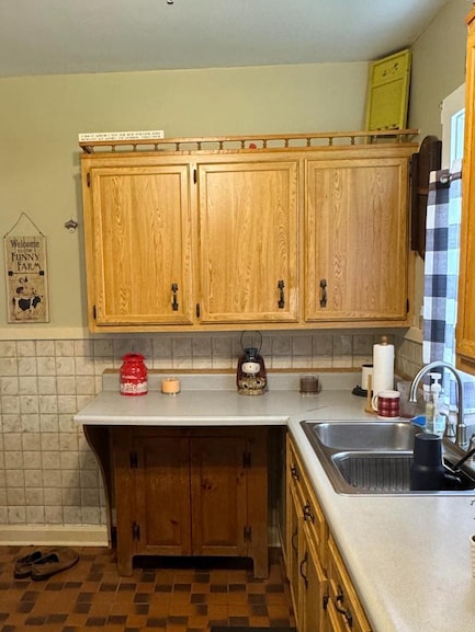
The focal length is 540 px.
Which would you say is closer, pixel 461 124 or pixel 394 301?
pixel 461 124

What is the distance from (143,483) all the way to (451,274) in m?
1.72

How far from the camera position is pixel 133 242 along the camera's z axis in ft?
8.71

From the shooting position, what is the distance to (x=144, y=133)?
2.85m

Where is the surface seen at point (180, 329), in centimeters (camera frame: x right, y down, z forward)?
(-29, 7, 270)

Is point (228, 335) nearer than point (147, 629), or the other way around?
point (147, 629)

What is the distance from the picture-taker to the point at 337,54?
9.19 feet

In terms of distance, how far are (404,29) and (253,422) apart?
6.21 ft

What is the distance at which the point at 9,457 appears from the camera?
2.99m

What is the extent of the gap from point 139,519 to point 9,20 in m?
2.37

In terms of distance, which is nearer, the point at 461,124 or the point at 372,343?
the point at 461,124

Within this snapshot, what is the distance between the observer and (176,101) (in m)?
2.90

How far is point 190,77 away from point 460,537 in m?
2.51

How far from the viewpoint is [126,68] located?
9.34 feet

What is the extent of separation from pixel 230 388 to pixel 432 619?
2057 millimetres

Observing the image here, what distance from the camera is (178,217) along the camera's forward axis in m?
2.66

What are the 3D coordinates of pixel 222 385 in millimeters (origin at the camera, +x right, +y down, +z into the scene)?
(-88, 387, 2975)

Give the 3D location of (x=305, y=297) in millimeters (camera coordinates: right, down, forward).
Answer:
(331, -87, 2708)

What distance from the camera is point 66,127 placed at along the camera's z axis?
114 inches

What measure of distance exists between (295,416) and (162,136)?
1.61 metres

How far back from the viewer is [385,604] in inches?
39.5
